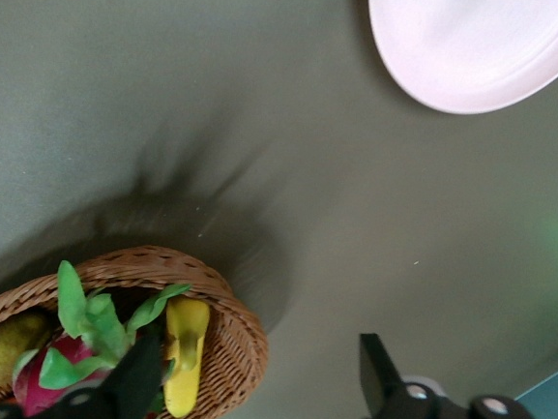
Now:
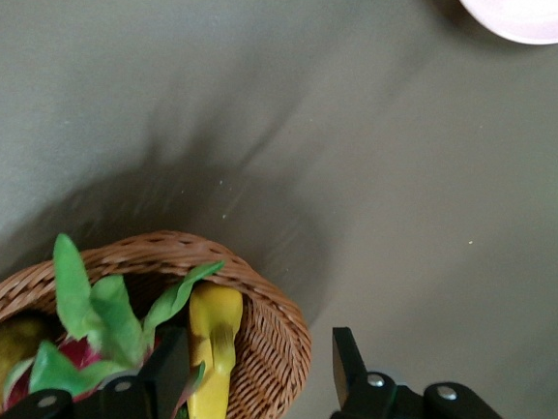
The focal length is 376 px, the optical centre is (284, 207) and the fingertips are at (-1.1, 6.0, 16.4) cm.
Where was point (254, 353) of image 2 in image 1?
[223, 348]
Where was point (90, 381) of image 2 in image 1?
[82, 373]
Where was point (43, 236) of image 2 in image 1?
[46, 246]
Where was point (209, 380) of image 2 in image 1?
[181, 371]
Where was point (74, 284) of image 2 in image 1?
[72, 297]
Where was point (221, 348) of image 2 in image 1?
[186, 350]
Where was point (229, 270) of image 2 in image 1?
[198, 287]
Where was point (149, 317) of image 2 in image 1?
[131, 322]
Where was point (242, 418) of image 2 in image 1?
[210, 402]
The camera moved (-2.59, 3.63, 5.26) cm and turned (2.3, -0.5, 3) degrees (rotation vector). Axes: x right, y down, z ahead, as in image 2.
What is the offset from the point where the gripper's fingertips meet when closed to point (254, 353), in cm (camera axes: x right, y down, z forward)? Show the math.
Match in image 1: (223, 348)
Lens distortion: small
Corrected for the turn = (223, 348) rotated by (-2.3, 0.5, -3) degrees = (233, 368)
Disparity in x = 233 - 254 = -21 px
Pixels from centre = 233 - 284 = -51 px
Depth = (focal length · move right - pixels from centre · move ahead) / disparity = (376 · (-2.59) - (-51) · 5.26) / (-21) = (-973.84 - (-268.26)) / (-21) = -705.58 / (-21) = 33.6 cm
Right of the camera = (x - centre x) · depth / focal length = (254 - 284) · 33.6 / 376 = -2.7 cm
Down from the camera = (y - centre y) · depth / focal length = (353 - 207) · 33.6 / 376 = 13.0 cm
From the fingertips = (right, down, depth) - fingertips = (-2.7, 13.0, 33.6) - (-1.1, 6.0, 16.4) = (-1.6, 7.0, 17.2) cm
Would the fingertips close on that exact spot? no
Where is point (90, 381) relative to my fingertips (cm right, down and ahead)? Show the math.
Match in image 1: (82, 373)
Lens distortion: small
Corrected for the turn = (82, 373) rotated by (-2.3, 0.5, -3) degrees = (92, 401)
Disparity in y = 401 - 381 = 20 px
Pixels from centre = 401 - 207 = 194 px
Depth = (focal length · move down - pixels from centre · move ahead) / disparity = (376 · 3.63 - 194 · 5.26) / 20 = (1364.88 - 1020.44) / 20 = 344.44 / 20 = 17.2 cm
Right of the camera ≈ -9.0 cm
Down from the camera ≈ 8.1 cm
From the fingertips = (right, down, depth) - fingertips = (-9.0, 8.1, 17.2) - (-1.1, 6.0, 16.4) = (-7.9, 2.1, 0.8) cm
Would the fingertips close on that exact spot? no
